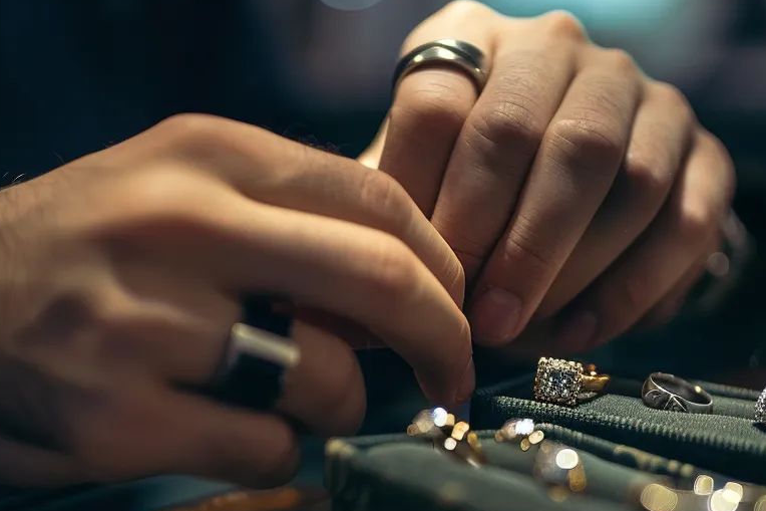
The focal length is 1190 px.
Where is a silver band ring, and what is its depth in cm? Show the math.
Location: (255, 357)
Edge pixels: (239, 405), (273, 305)
Size in pixels = √((273 - 239)² + (405 - 305)²) = 106 px
Physical size ≈ 2.4 cm
Depth = focal length × physical size / size in pixels = 1190 × 2.4 / 106 = 26.9 cm
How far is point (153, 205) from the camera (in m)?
0.258
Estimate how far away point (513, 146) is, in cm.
35.1
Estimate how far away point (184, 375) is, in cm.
26.7
